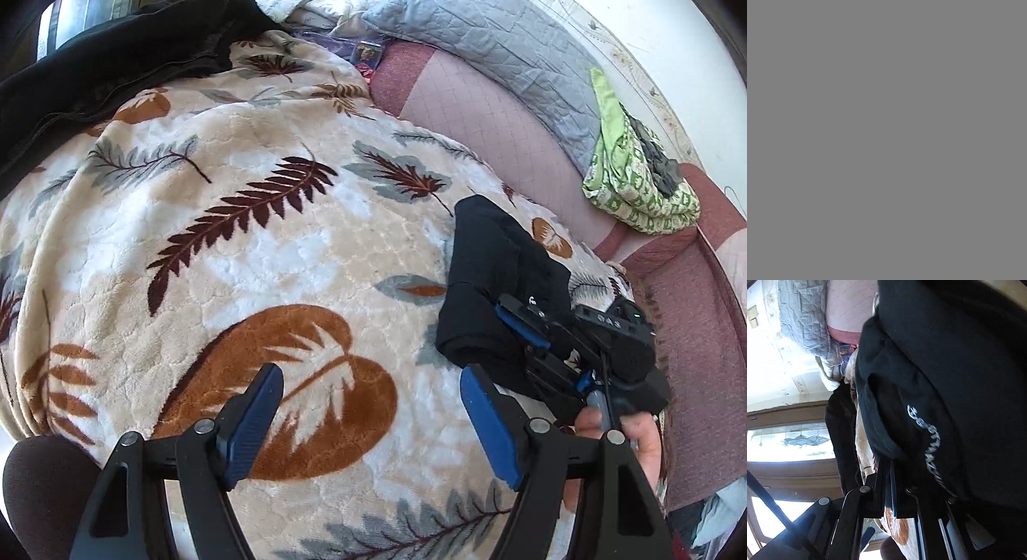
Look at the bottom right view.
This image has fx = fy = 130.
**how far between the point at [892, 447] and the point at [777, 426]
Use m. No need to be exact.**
Estimated: 1.51 m.

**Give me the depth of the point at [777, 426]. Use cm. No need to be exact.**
Around 105 cm.

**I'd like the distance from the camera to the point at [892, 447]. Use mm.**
Estimated at 102 mm.

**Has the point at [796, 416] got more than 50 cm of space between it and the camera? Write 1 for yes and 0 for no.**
1

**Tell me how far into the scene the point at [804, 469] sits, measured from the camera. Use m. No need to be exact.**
The camera is 1.01 m from the point at [804, 469].

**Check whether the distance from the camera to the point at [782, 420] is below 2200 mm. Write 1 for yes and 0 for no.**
1

